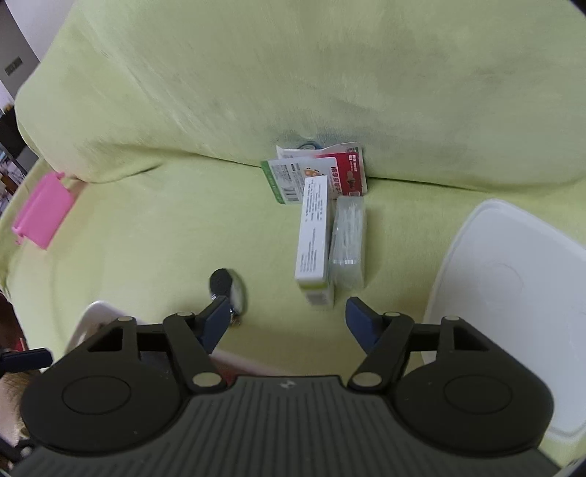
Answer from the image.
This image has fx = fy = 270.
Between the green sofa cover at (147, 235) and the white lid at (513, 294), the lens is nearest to the white lid.
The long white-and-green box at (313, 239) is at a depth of 24.2 centimetres.
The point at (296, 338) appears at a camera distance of 26.7 centimetres.
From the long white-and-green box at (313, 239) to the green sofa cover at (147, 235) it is 35.0 centimetres.
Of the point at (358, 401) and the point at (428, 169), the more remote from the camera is the point at (428, 169).
